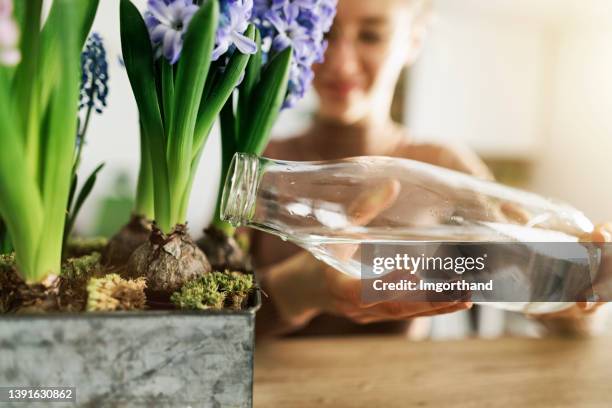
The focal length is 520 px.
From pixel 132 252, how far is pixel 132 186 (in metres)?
0.90

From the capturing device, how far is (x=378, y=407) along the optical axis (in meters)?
0.46

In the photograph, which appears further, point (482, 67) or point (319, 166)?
point (482, 67)

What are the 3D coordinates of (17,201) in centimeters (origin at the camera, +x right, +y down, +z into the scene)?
(-16, 0, 29)

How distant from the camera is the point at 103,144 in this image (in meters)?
1.19

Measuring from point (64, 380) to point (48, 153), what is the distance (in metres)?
0.13

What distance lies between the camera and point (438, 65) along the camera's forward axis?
1804 mm

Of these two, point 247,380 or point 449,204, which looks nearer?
point 247,380

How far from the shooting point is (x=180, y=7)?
12.1 inches

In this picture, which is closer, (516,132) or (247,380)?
(247,380)

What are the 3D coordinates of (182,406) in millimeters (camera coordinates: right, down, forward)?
(-76, 125, 322)

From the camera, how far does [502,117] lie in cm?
197

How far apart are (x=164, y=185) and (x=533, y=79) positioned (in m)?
2.02

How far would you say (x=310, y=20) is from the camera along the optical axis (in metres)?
0.42

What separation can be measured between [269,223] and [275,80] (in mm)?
111

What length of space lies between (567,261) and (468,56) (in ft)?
5.20

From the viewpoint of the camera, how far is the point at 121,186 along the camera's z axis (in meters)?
1.24

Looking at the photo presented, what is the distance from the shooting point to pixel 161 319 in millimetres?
307

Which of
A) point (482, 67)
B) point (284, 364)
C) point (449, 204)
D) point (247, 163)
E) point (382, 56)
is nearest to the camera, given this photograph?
point (247, 163)

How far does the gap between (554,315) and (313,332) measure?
649 mm

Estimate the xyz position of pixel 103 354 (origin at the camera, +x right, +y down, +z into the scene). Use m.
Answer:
(-0.12, 0.09, 0.31)

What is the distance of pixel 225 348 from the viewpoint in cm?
32

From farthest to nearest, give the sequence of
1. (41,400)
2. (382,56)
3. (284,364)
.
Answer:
(382,56)
(284,364)
(41,400)
